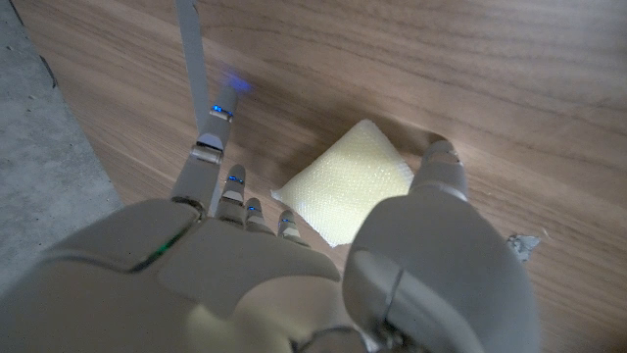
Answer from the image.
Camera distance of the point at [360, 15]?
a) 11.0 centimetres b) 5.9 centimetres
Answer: a)
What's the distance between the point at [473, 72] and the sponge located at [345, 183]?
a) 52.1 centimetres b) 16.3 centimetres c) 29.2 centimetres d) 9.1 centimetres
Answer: d)
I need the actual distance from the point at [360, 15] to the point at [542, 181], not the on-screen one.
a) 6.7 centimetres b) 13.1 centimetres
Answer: b)
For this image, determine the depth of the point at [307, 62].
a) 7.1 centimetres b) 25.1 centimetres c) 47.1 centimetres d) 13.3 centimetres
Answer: d)
